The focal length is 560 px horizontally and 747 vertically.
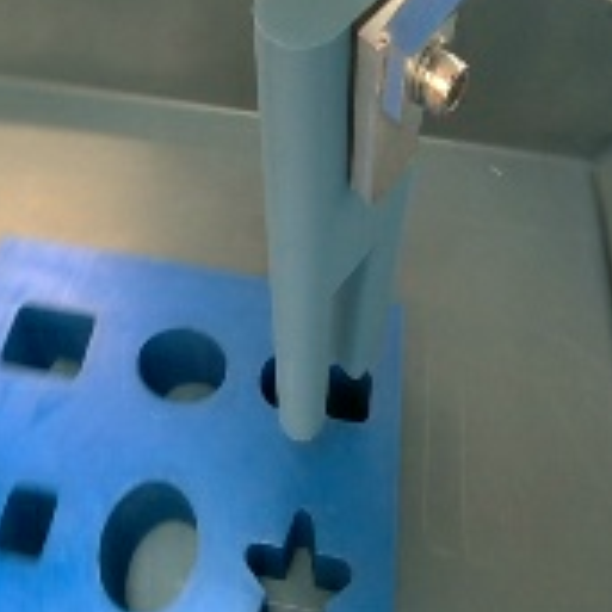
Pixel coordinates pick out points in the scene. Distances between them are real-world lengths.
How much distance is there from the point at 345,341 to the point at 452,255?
178 millimetres

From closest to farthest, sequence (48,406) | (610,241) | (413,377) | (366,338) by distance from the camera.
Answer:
(366,338), (48,406), (413,377), (610,241)

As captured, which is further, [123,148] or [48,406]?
[123,148]

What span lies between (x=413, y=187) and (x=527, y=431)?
0.483 feet

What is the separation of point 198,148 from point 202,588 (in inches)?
9.62

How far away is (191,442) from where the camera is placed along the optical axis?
0.27 m

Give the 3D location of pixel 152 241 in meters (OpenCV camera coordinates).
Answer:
(-0.103, -0.033, 0.373)

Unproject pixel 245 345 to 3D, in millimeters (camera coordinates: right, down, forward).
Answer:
(-31, 15, 288)

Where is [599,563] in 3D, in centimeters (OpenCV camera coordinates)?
(15.4, 10.1, 29.7)

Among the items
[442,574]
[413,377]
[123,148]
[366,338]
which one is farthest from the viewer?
[123,148]

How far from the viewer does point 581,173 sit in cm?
40.5

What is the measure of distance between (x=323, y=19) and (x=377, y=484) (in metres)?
0.19

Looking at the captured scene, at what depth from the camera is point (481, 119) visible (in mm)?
403

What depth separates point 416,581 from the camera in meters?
0.29

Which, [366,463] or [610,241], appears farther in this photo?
[610,241]

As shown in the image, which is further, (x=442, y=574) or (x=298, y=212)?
(x=442, y=574)

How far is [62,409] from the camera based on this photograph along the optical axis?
0.27 meters

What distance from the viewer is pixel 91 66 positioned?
0.42m

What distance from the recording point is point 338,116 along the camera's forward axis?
12.3cm

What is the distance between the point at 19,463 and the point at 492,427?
0.811 feet

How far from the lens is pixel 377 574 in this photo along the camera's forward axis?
24.6 cm

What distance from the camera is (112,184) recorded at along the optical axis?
15.43 inches

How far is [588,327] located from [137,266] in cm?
27.7
